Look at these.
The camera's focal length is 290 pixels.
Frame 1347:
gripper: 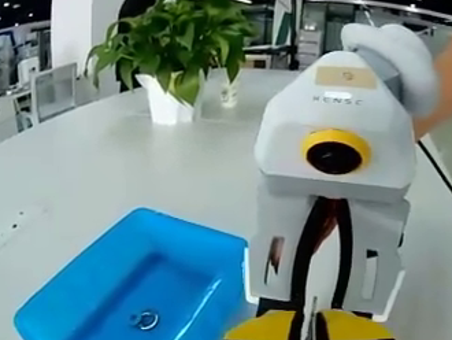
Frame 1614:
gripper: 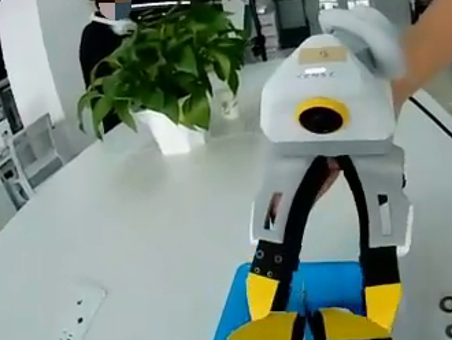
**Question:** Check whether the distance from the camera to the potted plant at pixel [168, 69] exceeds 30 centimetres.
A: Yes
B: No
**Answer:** A: Yes

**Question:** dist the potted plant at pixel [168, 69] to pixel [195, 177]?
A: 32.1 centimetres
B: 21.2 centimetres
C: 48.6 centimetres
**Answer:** B: 21.2 centimetres

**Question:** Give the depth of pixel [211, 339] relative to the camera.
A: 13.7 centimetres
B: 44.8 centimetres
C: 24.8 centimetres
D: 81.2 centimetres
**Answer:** C: 24.8 centimetres

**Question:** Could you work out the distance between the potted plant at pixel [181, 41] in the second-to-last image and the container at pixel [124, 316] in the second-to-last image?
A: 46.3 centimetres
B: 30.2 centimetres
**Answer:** A: 46.3 centimetres

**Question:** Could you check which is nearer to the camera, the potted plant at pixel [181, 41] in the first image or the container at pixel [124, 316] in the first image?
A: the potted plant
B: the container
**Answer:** B: the container

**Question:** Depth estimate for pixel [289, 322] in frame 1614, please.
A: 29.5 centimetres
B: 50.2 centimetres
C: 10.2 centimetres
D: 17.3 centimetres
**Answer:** C: 10.2 centimetres

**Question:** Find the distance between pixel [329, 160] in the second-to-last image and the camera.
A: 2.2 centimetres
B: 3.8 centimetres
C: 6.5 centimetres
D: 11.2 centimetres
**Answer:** D: 11.2 centimetres

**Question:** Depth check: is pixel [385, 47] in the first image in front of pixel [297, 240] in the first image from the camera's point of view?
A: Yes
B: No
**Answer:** A: Yes

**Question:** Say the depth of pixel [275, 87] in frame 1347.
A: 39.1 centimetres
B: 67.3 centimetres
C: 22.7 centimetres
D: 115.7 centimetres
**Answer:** D: 115.7 centimetres

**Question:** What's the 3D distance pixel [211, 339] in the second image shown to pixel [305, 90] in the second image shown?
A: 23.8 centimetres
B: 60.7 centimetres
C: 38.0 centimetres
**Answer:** A: 23.8 centimetres

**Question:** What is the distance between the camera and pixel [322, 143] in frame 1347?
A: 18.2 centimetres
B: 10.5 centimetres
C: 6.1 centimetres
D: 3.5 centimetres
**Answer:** B: 10.5 centimetres

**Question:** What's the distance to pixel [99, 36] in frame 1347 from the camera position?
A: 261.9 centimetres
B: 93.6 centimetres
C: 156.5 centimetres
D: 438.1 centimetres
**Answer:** A: 261.9 centimetres

